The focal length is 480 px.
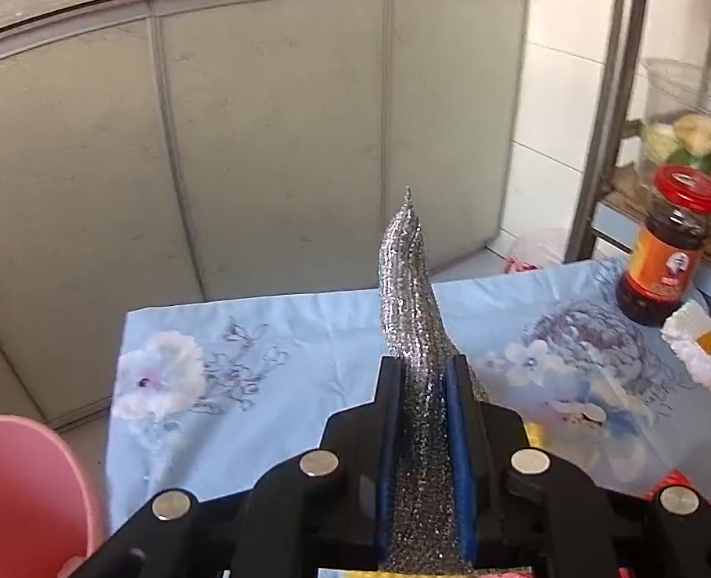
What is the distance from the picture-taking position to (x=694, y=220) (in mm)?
301

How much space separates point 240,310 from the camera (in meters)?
0.398

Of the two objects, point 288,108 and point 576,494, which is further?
point 288,108

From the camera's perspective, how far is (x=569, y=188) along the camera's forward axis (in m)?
1.006

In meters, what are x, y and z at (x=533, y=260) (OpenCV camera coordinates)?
(0.366, -0.056, 0.951)

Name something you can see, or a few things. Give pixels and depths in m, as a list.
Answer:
- blue floral tablecloth [272, 416]: 0.330 m

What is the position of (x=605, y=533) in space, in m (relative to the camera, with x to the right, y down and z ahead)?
(0.036, 0.038, 0.059)

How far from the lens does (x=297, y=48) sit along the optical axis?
0.699 metres

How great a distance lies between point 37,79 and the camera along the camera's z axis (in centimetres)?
51.1

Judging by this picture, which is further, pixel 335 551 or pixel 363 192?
pixel 363 192

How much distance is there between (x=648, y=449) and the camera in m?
0.284

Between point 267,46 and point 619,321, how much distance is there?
62.2 centimetres

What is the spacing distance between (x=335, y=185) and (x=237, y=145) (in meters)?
0.219

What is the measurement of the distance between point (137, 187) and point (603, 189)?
65.7cm

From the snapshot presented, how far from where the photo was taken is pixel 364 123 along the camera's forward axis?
33.41 inches

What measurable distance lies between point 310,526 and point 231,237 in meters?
0.794

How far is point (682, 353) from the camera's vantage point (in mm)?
177

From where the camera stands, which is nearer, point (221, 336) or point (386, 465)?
point (386, 465)
